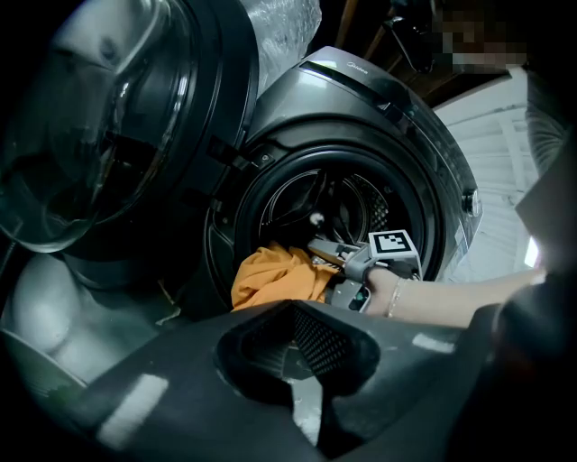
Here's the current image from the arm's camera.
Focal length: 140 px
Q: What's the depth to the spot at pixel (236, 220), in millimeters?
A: 245 millimeters
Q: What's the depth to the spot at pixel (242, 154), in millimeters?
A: 188 millimeters
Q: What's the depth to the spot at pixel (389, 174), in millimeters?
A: 189 millimeters
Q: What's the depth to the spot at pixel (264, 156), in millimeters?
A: 209 millimeters
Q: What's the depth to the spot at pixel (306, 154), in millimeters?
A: 201 millimeters
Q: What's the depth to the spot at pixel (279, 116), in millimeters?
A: 181 millimeters
